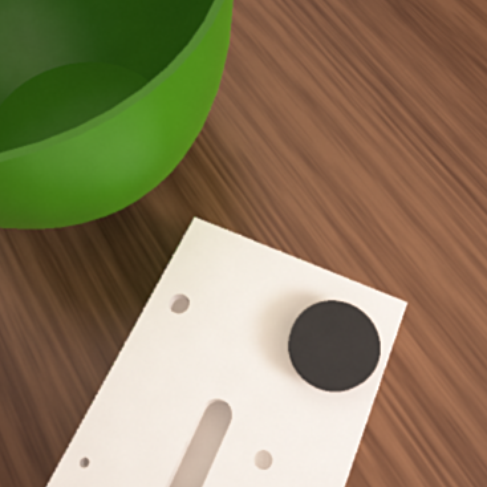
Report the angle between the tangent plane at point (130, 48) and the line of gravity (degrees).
38
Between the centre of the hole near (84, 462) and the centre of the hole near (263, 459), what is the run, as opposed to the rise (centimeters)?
10
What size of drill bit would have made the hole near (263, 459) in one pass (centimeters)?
1
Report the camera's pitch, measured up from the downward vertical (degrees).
25
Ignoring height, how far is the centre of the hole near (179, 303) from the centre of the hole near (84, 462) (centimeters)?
10
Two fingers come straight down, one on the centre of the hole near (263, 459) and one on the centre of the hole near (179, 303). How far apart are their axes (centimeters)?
10
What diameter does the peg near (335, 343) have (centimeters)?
5
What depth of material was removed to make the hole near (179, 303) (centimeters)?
1
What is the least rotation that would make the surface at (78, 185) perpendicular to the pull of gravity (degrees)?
83
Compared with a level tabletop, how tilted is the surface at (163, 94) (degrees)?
88
